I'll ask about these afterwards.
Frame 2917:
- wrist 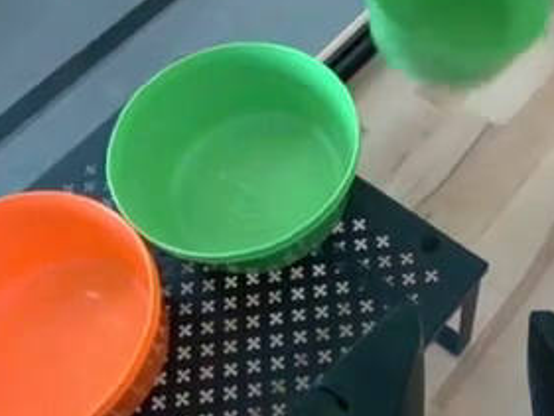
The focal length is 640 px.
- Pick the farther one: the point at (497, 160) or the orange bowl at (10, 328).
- the point at (497, 160)
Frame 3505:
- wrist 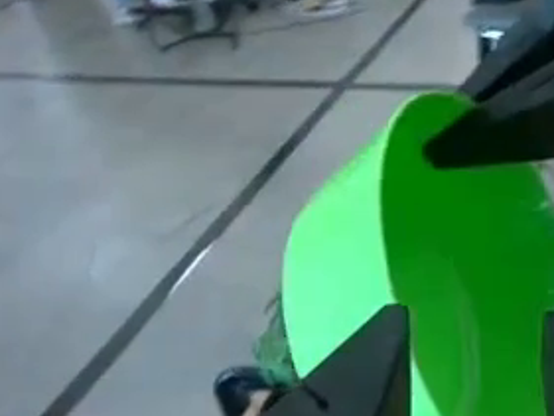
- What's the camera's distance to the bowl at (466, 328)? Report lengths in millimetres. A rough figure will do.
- 219 millimetres
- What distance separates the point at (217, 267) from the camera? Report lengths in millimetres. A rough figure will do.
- 2220 millimetres
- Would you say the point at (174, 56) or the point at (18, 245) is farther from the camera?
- the point at (174, 56)
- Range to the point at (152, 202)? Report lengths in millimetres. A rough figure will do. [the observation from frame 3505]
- 2683 millimetres
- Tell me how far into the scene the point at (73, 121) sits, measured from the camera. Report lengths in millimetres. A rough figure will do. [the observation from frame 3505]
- 3521 millimetres
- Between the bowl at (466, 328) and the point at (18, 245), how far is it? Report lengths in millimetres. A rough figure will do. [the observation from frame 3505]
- 2640 millimetres
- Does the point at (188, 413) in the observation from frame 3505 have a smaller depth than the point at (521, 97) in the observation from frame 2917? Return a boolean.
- false
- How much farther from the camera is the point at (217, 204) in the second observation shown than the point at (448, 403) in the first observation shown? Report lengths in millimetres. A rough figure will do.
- 2133 millimetres
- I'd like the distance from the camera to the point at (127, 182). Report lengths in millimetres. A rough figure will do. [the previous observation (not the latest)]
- 325 millimetres
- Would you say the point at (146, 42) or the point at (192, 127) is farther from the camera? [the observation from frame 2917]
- the point at (146, 42)
